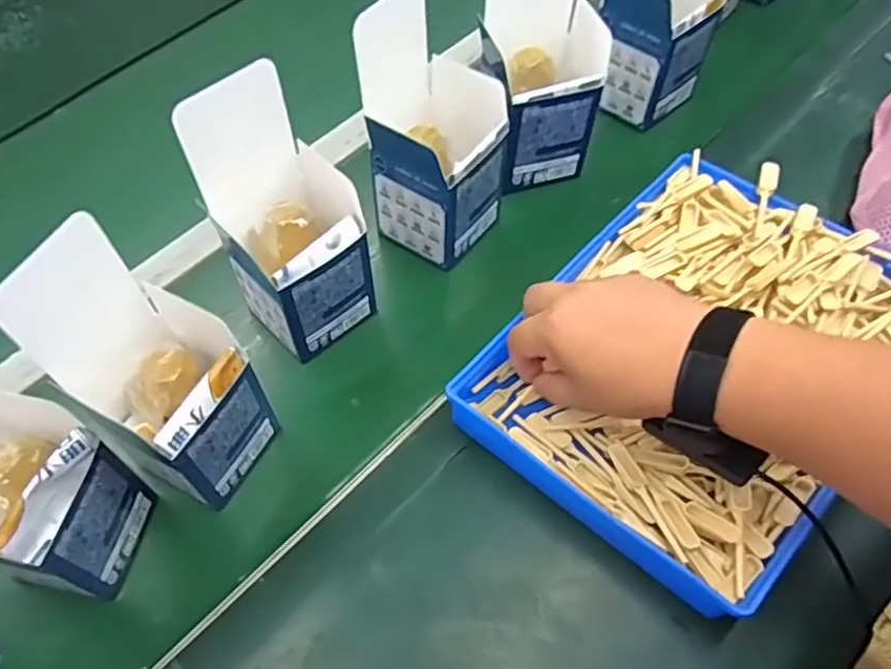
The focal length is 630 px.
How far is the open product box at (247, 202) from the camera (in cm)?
47.5
